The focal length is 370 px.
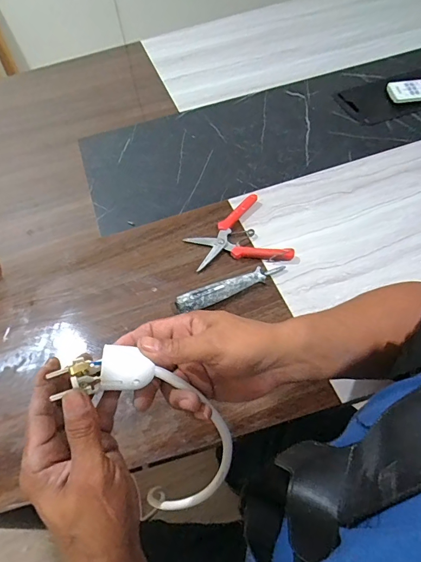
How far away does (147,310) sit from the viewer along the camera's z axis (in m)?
0.548

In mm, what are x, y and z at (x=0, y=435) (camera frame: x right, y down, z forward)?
(-256, 188, 462)

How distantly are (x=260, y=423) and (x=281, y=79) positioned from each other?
77.9 cm

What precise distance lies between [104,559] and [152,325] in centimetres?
17.2

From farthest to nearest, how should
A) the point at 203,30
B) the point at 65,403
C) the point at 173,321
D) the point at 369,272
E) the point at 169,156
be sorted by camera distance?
the point at 203,30, the point at 169,156, the point at 369,272, the point at 173,321, the point at 65,403

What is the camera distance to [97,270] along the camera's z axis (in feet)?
1.964

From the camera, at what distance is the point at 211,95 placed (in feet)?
2.840

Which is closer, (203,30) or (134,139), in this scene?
(134,139)

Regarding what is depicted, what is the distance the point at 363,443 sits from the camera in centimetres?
28.2

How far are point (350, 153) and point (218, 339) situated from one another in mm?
547

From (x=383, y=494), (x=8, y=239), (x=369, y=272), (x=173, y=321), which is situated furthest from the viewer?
(x=8, y=239)

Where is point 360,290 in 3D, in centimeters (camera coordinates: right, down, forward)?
(21.7, 1.3, 53.9)

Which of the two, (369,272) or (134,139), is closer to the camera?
(369,272)

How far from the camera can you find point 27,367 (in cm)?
50.7

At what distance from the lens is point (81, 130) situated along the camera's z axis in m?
0.835

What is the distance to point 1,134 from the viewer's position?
846 mm

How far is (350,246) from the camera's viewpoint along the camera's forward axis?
0.581 m

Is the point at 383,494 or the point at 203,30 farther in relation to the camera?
the point at 203,30

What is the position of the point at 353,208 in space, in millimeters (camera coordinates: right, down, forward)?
(241, -121, 624)

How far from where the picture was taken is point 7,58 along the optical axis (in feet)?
7.175

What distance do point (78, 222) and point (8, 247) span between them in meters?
0.123

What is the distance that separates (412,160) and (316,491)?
61.9cm

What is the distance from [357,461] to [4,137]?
3.029ft
